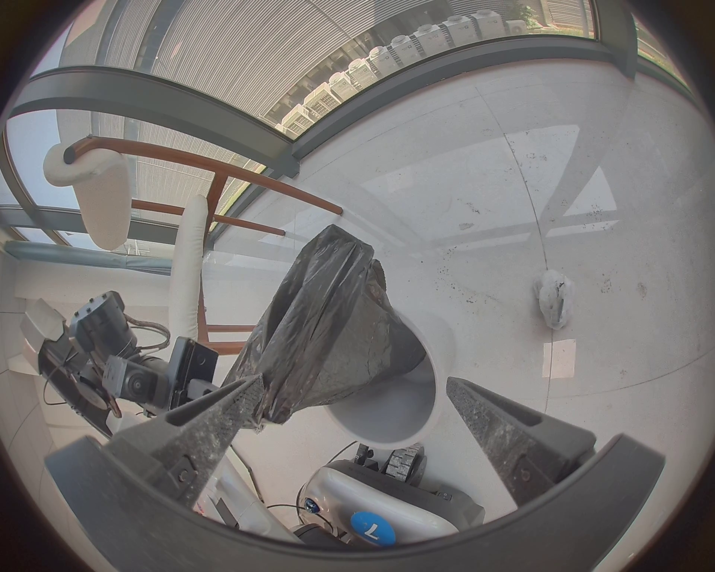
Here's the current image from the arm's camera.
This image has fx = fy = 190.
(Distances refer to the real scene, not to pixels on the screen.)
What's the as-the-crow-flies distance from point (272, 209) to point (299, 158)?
29.4 cm

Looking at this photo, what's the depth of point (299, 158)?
78.8 cm

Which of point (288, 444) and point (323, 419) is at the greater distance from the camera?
Point (288, 444)

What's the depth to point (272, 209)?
92.1 cm

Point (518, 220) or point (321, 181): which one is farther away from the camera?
Point (321, 181)

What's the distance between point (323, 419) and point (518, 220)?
86.1 cm

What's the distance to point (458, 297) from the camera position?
40.7 cm

